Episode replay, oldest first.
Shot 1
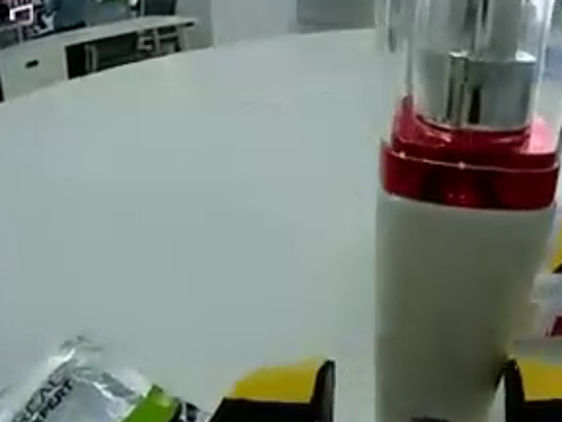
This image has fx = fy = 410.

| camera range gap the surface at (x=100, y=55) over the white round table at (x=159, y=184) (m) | 2.399 |
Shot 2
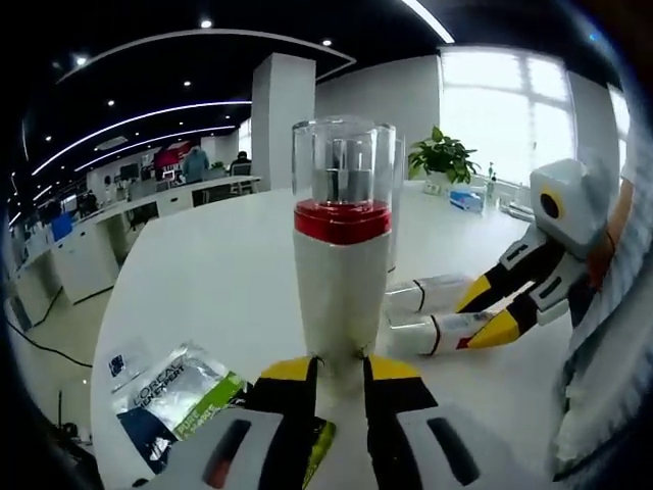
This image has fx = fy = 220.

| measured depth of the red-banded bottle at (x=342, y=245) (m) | 0.085 |
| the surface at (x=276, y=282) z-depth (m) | 0.266 |
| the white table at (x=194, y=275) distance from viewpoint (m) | 0.274 |
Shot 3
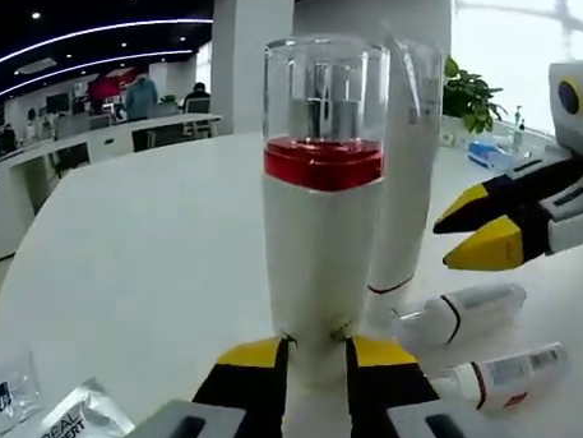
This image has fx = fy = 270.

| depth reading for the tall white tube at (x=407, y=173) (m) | 0.130 |
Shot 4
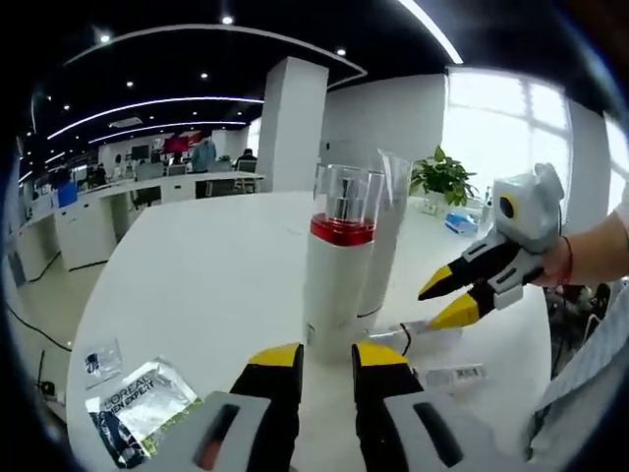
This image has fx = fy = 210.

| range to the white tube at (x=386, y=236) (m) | 0.165 |
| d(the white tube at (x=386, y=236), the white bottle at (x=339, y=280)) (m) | 0.058 |
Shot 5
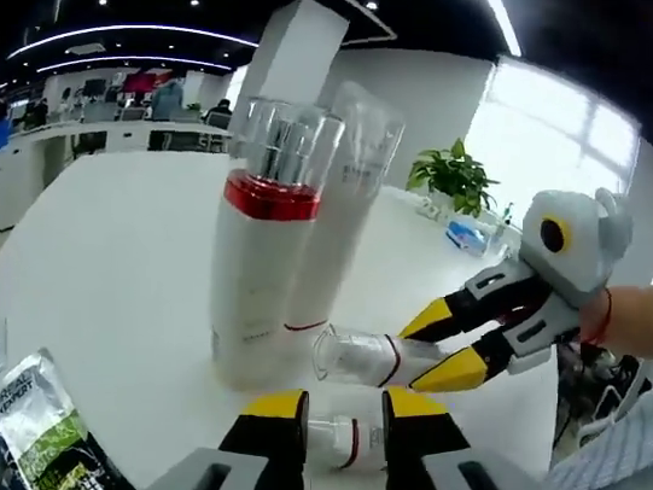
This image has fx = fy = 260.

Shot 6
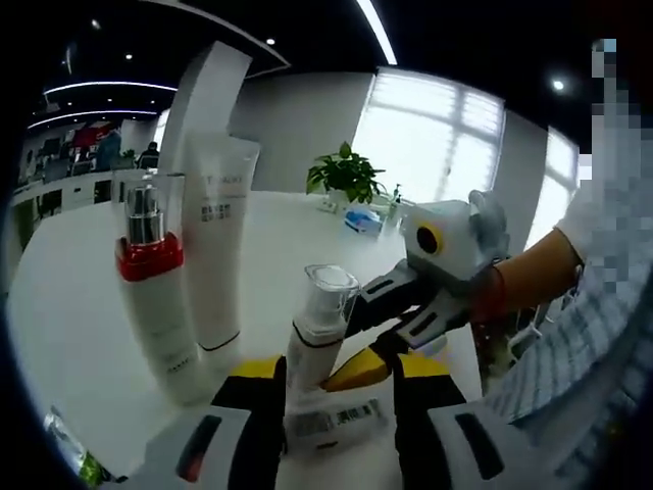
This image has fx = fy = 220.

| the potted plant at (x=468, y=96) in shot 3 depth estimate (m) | 0.804 |
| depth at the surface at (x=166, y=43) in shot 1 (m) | 2.826 |
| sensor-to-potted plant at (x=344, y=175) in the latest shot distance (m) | 1.030 |
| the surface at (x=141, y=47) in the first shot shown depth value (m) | 2.886 |
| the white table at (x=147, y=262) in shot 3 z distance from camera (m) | 0.240 |
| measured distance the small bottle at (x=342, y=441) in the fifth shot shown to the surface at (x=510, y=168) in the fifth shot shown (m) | 2.523 |
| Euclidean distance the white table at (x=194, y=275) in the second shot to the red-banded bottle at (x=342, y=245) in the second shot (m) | 0.288 |
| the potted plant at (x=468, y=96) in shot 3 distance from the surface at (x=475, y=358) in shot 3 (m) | 1.048 |
